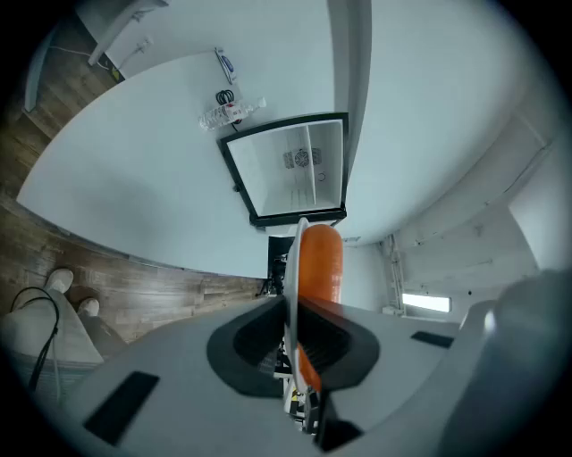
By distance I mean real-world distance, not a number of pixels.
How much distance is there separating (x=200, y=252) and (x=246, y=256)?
0.294 m

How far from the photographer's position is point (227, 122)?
1.177 ft

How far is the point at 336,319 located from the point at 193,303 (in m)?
1.403

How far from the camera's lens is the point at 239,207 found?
0.608m

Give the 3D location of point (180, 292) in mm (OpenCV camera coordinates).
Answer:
(-869, 519, 875)

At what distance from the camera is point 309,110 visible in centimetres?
52.1

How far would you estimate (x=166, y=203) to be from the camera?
25.4 centimetres

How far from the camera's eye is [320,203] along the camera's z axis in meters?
0.670

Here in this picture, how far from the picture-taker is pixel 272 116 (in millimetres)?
550

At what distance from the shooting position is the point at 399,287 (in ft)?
8.981

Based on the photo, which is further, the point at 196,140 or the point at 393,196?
the point at 393,196

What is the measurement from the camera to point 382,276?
3367mm

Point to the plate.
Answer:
(292,260)

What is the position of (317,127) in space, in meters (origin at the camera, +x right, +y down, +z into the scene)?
(0.151, -0.494, 0.552)

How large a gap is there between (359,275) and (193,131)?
4.311 metres

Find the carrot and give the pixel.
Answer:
(319, 260)

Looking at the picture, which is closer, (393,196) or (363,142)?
(363,142)

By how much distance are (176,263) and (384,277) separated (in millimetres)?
4616

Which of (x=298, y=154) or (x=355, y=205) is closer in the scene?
(x=298, y=154)
